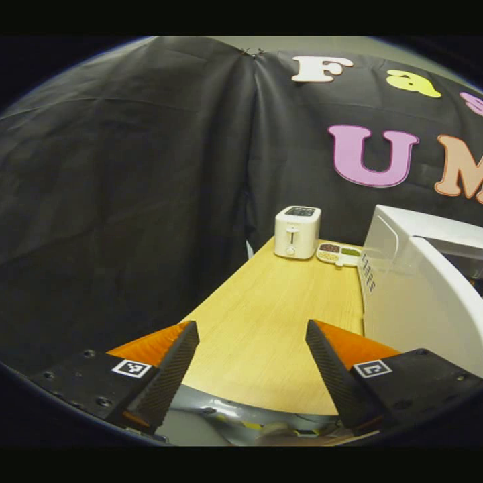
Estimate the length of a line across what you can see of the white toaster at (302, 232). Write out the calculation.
Physical size: about 12.9 cm
Edge pixels: (274, 230), (318, 234)
Apparent size = sqrt((318 - 274)^2 + (234 - 230)^2) = 44 px
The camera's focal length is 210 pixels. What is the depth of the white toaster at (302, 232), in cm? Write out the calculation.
Depth = focal length * physical size / apparent size = 210 * 12.9 / 44 = 61.6 cm
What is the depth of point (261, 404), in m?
0.21
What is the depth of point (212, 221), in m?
0.71
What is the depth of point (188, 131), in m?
0.49
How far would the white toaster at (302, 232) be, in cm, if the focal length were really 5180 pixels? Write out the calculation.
Depth = focal length * physical size / apparent size = 5180 * 12.9 / 44 = 1518.7 cm
